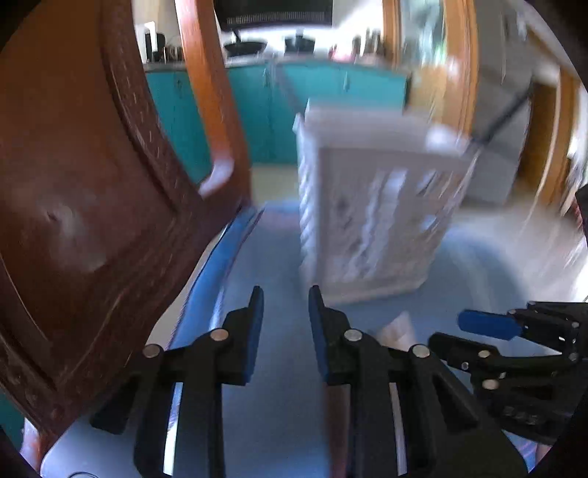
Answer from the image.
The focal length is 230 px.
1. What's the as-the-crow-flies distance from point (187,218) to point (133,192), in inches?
approximately 2.1 in
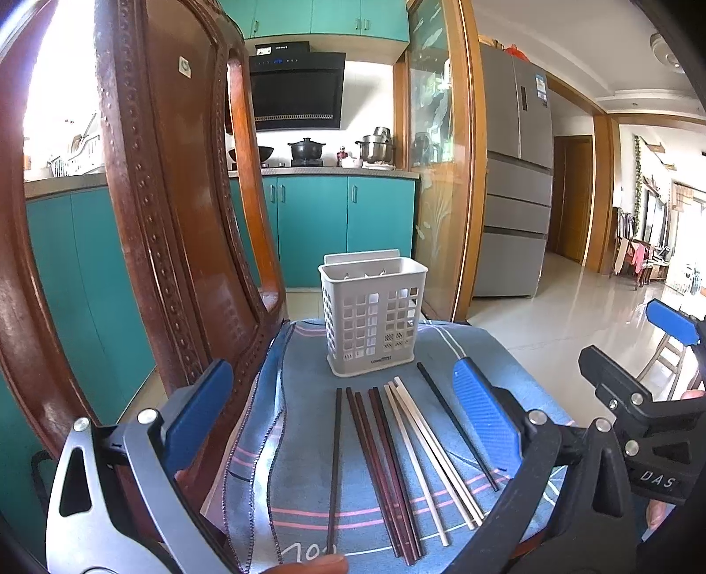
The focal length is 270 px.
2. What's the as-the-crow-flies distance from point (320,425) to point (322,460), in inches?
approximately 2.0 in
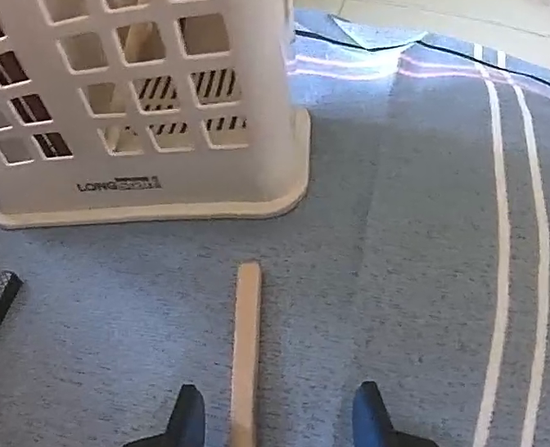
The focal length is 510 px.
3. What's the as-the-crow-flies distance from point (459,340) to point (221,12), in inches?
approximately 4.3 in
